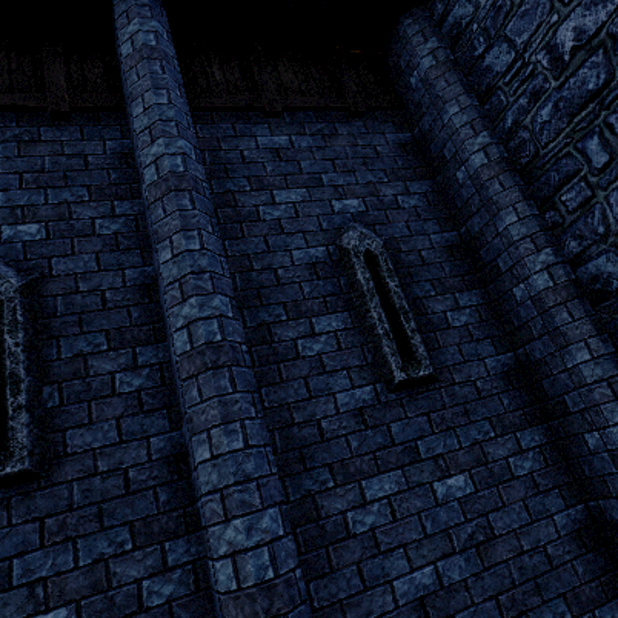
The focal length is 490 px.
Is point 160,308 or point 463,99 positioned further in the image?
point 463,99

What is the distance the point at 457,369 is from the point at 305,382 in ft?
5.16

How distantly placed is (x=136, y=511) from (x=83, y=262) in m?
2.12

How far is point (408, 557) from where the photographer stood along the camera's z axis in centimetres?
403

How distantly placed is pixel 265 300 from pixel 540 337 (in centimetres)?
271

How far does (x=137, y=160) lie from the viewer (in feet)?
14.9

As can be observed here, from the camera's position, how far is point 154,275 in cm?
445

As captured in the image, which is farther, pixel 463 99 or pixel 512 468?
pixel 463 99

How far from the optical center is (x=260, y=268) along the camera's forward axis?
477cm

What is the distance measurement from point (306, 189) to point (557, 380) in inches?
125

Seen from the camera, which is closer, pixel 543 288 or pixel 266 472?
pixel 266 472

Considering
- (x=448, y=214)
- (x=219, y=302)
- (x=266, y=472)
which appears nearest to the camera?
(x=266, y=472)

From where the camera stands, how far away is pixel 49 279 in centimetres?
419

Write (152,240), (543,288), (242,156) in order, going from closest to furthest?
1. (152,240)
2. (543,288)
3. (242,156)

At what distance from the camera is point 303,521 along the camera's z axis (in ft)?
12.9

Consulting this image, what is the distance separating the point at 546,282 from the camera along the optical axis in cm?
472

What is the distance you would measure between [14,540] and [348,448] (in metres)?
2.49

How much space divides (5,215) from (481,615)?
517cm

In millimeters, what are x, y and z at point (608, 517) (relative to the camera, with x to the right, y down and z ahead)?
(2667, 1842, 4466)

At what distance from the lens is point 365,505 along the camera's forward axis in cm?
411

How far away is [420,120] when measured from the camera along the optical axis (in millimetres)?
6016

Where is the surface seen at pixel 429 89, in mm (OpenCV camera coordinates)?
(1458, -2652, 5776)

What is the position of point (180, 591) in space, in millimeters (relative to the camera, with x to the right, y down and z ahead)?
(-889, 1947, 3541)
